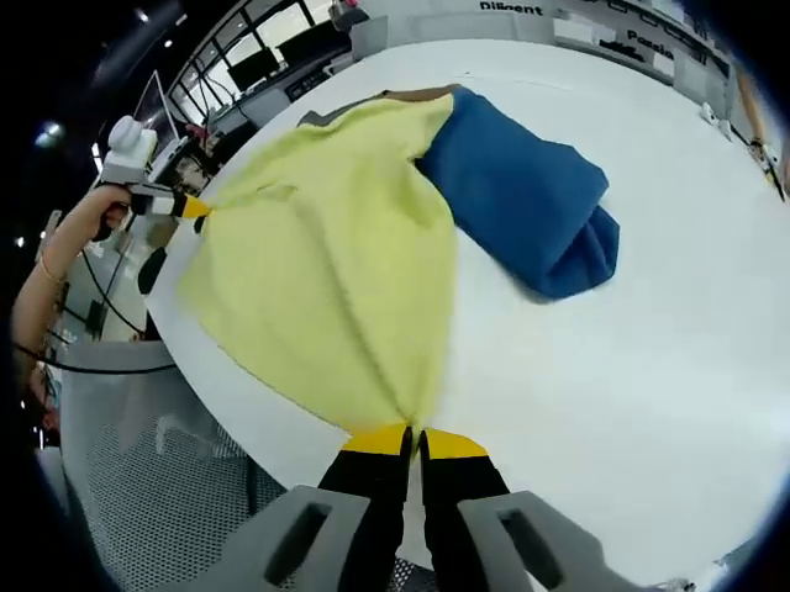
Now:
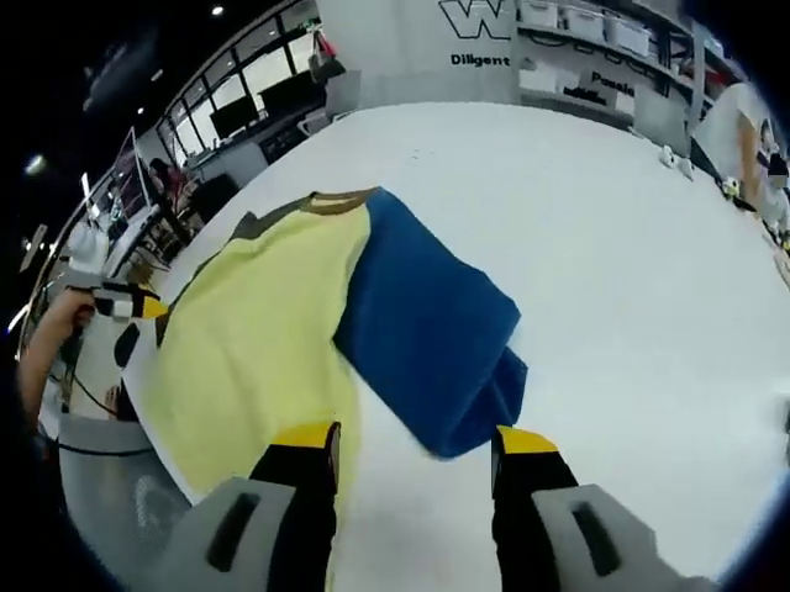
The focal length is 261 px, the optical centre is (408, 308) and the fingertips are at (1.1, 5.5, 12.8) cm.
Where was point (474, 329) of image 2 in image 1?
[565, 188]
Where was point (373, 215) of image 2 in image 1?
[455, 100]
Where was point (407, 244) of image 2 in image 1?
[487, 125]
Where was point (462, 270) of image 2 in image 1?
[546, 145]
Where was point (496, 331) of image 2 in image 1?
[587, 190]
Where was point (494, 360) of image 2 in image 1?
[588, 212]
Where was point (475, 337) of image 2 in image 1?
[567, 194]
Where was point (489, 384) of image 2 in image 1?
[585, 231]
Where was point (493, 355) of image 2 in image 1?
[586, 208]
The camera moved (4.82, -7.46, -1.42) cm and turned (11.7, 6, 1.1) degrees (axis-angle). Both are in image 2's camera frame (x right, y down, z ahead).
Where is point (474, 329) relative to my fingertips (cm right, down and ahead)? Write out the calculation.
Same point in image 1: (565, 188)
Lens distortion: too large to triangulate
Estimated depth ≈ 18.6 cm
Right of the camera = (x − centre x) × depth / focal length = (474 − 408) × 18.6 / 261 = 4.7 cm
Down from the camera = (y − centre y) × depth / focal length = (329 − 308) × 18.6 / 261 = 1.5 cm
From the fingertips = (right, down, depth) − fingertips = (4.7, 1.5, 18.6) − (1.1, 5.5, 12.8) = (3.6, -4.0, 5.8) cm
Would the fingertips close on that exact spot? no
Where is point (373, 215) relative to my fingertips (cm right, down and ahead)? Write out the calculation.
Same point in image 1: (455, 100)
Lens distortion: too large to triangulate
Estimated depth ≈ 30.6 cm
Right of the camera ≈ -4.3 cm
Down from the camera ≈ -11.6 cm
From the fingertips = (right, down, depth) − fingertips = (-4.3, -11.6, 30.6) − (1.1, 5.5, 12.8) = (-5.4, -17.1, 17.8) cm
Would the fingertips close on that exact spot? no
